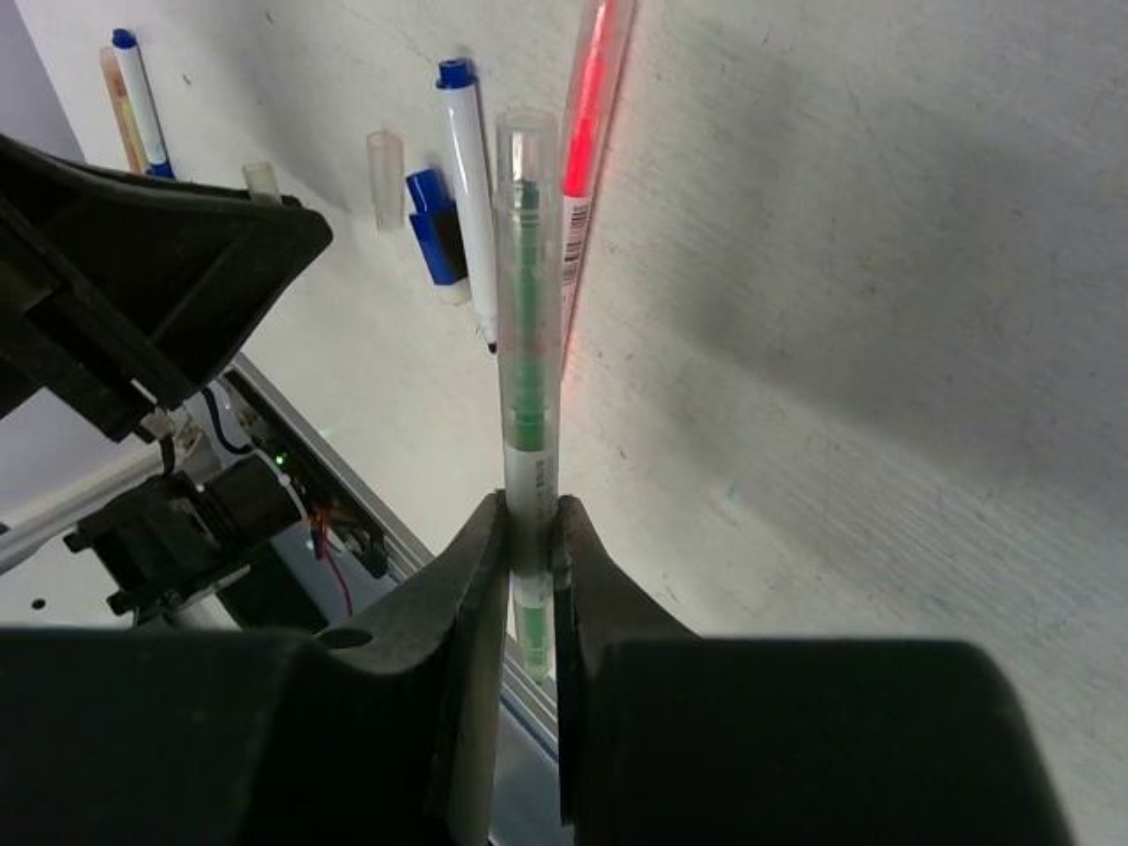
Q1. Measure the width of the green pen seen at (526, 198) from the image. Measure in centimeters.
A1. 1.0 cm

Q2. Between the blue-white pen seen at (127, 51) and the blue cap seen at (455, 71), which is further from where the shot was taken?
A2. the blue-white pen

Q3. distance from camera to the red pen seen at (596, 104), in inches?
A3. 5.7 in

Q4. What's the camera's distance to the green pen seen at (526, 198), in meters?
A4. 0.096 m

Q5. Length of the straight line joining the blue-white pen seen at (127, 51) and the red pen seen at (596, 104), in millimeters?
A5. 305 mm

